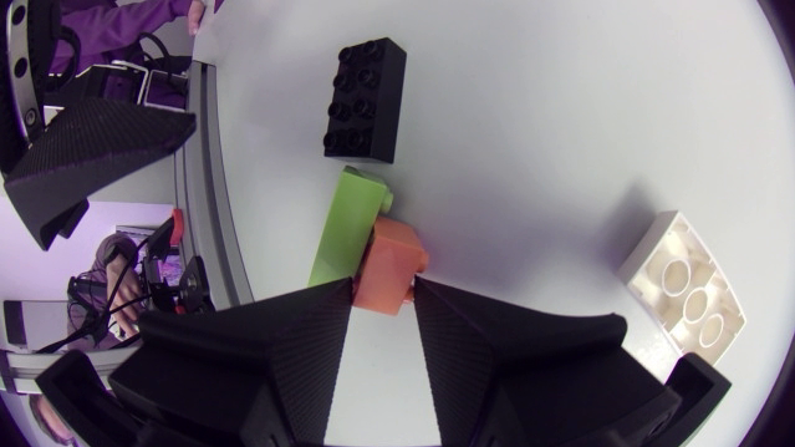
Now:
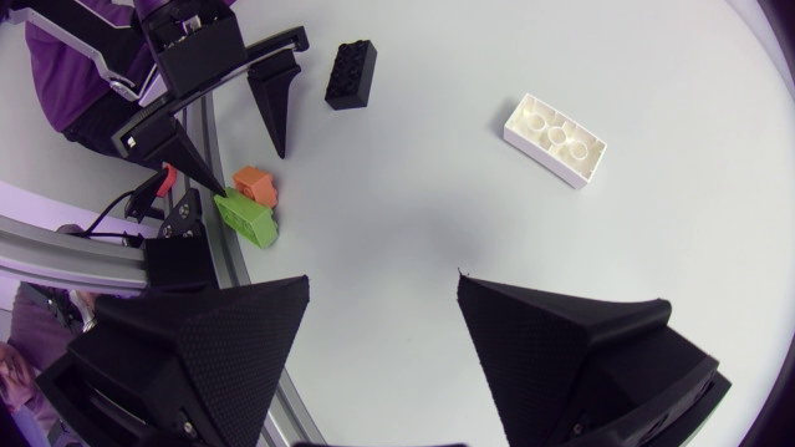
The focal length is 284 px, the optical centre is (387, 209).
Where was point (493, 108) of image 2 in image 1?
[608, 202]
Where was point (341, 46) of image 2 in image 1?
[342, 54]
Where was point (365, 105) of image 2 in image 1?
[390, 161]
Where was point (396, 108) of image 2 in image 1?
[440, 177]
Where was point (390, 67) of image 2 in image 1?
[428, 86]
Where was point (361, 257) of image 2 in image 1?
[387, 385]
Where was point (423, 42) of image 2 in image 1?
[485, 36]
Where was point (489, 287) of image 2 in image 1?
on the gripper
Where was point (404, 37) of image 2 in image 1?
[451, 24]
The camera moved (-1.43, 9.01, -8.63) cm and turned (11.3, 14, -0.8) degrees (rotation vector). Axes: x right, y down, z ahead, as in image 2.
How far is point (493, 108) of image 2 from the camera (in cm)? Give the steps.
In image 1: (608, 202)
Lens distortion: too large to triangulate
Depth by eye ≈ 18.6 cm
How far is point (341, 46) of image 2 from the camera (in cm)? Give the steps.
In image 1: (342, 54)
Lens distortion: too large to triangulate
Depth by eye ≈ 22.1 cm
